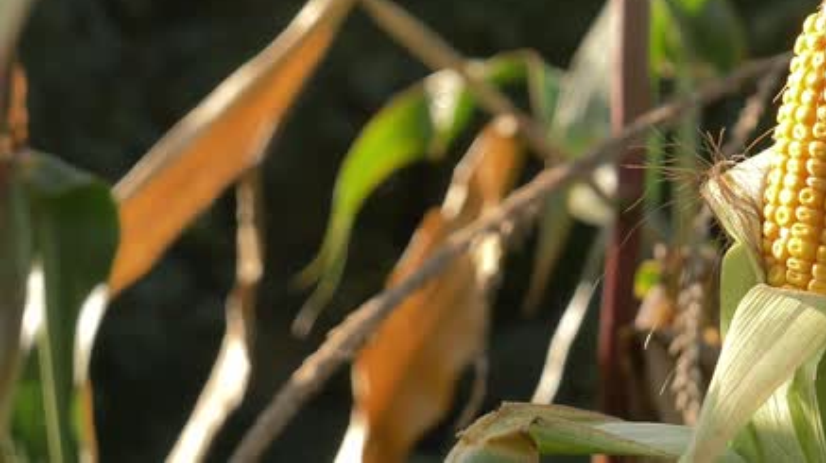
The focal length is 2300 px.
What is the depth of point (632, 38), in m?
0.957
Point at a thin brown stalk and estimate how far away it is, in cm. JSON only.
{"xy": [624, 114], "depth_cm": 96.0}
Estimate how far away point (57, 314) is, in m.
0.878
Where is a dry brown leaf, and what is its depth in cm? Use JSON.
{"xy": [220, 138], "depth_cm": 105.6}
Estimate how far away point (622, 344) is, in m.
0.943
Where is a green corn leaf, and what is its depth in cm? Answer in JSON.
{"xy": [401, 148], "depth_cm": 120.9}
